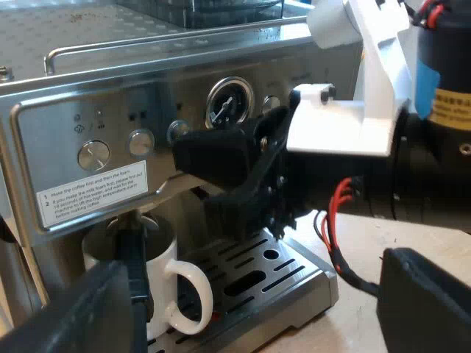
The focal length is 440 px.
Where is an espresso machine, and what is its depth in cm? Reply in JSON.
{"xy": [66, 125], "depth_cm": 24.5}
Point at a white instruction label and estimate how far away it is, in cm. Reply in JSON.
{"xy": [92, 195], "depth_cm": 27.5}
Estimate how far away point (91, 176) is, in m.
0.269
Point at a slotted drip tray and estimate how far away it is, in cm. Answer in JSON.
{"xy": [294, 276], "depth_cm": 49.8}
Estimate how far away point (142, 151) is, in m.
0.285
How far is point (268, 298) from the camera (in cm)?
46.7
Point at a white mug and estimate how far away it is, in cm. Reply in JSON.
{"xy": [160, 257], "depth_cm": 37.4}
